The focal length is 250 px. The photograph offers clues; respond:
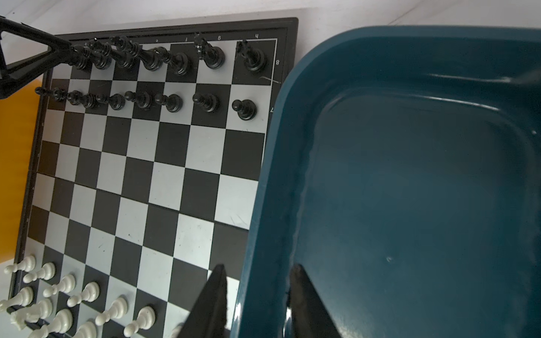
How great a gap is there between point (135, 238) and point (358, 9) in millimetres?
269

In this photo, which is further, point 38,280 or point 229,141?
point 38,280

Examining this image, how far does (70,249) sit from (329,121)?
292mm

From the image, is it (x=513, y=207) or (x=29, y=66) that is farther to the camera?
(x=29, y=66)

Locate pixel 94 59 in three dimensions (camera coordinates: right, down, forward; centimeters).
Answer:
(-18.4, -10.7, 23.9)

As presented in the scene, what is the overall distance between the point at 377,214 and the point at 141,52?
9.07 inches

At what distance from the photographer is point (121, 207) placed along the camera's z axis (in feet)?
0.796

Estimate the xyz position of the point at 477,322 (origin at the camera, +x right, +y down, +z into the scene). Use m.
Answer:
(0.124, 0.085, 0.173)

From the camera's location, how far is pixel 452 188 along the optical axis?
0.173 m

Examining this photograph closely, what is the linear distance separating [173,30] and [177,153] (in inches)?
4.32

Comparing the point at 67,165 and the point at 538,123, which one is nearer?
the point at 538,123

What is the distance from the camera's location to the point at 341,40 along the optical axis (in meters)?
0.131

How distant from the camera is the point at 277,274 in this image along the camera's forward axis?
7.78 inches

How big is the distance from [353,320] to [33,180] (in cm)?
36.6

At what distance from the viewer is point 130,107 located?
0.239 m

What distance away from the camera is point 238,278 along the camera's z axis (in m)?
0.205

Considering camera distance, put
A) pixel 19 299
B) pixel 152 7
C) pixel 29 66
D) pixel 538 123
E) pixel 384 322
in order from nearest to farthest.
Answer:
1. pixel 538 123
2. pixel 384 322
3. pixel 29 66
4. pixel 152 7
5. pixel 19 299

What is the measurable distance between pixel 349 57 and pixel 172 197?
0.178 metres

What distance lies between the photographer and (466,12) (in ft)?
0.553

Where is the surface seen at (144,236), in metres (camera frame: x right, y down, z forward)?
(-0.117, 0.057, 0.233)

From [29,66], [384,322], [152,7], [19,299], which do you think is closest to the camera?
[384,322]

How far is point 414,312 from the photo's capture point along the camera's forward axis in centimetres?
18.3

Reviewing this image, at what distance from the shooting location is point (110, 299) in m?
0.248
